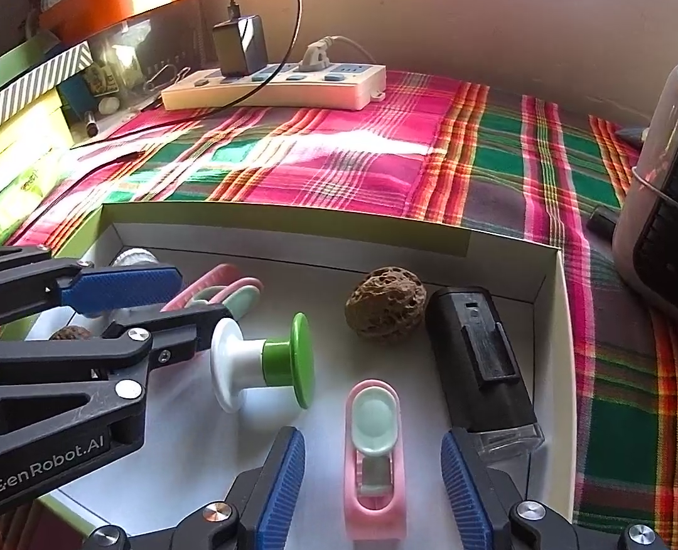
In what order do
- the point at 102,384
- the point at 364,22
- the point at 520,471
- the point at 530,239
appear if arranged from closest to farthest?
the point at 102,384 < the point at 520,471 < the point at 530,239 < the point at 364,22

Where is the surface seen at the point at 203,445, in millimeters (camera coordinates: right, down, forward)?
(-52, 62, 128)

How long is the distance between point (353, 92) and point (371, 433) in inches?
11.61

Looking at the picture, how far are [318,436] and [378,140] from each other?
22.0 cm

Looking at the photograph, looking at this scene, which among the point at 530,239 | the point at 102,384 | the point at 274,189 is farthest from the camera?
the point at 274,189

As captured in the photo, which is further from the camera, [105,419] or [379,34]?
[379,34]

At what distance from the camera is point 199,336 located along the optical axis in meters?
0.137

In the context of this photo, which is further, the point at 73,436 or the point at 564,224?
the point at 564,224

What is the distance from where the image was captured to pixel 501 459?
0.108 m

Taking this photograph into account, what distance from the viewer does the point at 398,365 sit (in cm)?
14.4

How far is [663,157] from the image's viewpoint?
0.382ft

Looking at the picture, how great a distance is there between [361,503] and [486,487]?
38mm

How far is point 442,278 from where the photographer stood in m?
0.166

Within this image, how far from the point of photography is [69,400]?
0.076m

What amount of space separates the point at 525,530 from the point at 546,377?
0.071 m

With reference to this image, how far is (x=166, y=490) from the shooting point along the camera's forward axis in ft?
0.382

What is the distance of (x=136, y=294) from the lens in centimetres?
15.4

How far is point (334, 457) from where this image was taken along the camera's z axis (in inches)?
4.80

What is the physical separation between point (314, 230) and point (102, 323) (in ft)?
0.384

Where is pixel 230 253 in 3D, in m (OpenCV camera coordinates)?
(-0.055, -0.012, 0.194)

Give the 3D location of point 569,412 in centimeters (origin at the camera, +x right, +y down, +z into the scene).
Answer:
(6.6, 3.7, 9.1)

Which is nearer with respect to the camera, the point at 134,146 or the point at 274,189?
the point at 274,189
